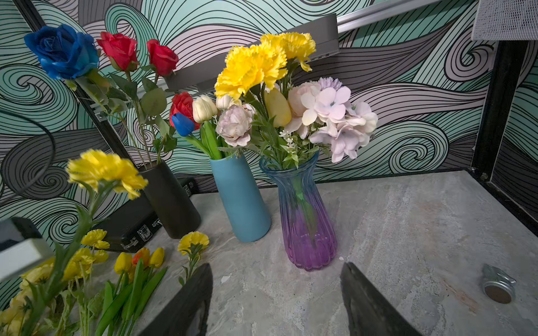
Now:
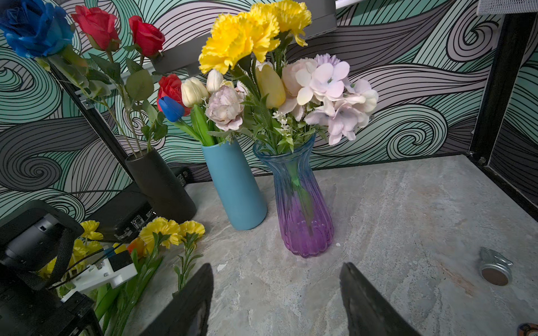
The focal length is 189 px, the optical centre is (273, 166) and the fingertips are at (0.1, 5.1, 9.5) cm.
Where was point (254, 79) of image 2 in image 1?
[263, 101]
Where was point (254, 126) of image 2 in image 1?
[261, 143]
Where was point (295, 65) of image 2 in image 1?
[300, 88]
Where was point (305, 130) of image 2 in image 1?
[309, 147]
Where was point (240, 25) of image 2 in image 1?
[253, 59]
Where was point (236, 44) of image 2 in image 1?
[249, 75]
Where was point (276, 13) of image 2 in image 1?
[283, 44]
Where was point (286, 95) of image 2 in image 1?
[291, 115]
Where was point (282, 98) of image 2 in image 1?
[288, 118]
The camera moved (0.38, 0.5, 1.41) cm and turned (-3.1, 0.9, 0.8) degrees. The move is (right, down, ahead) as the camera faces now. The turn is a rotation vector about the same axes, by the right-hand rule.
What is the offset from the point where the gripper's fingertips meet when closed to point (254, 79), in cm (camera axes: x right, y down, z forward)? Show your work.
Match in image 1: (263, 101)
Lens distortion: small
With the camera's turn undone = (263, 101) rotated by (3.1, -0.9, -0.8) degrees = (259, 89)
Shift in y = 89 - 79 = 10 px
Pixels from centre = 89 - 166 = -77 px
Depth = (focal length * move down - pixels from centre * move ahead) / shift = (189 * 0.5 - (-77) * 1.41) / 10 = (94.5 - (-108.57)) / 10 = 203.07 / 10 = 20.3 cm
Right of the camera ≈ -2.1 cm
Down from the camera ≈ -8.8 cm
Offset = (right, down, depth) - fingertips = (-2.1, -8.8, 20.3) - (0.1, 5.1, 9.5) = (-2.2, -13.9, 10.8) cm
Would the fingertips close on that exact spot? no
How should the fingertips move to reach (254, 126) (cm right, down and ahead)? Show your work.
Match in image 1: (261, 143)
Lens distortion: small
With the camera's turn undone = (261, 143) rotated by (3.1, -0.9, -0.8) degrees = (258, 133)
Shift in y = 133 - 126 = 7 px, too small to triangulate
Depth ≈ 28.8 cm
Right of the camera ≈ -3.0 cm
Down from the camera ≈ -5.6 cm
Offset = (right, down, depth) - fingertips = (-3.0, -5.6, 28.8) - (0.1, 5.1, 9.5) = (-3.1, -10.7, 19.3) cm
Would the fingertips close on that exact spot? no
